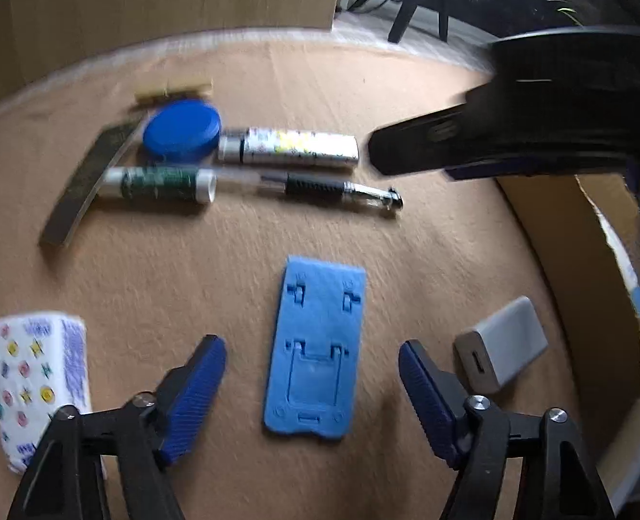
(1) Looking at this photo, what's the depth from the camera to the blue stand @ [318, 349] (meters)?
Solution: 0.123 metres.
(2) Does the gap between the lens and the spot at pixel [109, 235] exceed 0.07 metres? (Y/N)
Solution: Y.
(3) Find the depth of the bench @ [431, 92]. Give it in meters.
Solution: 0.243 metres.
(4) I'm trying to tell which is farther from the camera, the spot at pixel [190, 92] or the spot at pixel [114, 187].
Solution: The spot at pixel [190, 92].
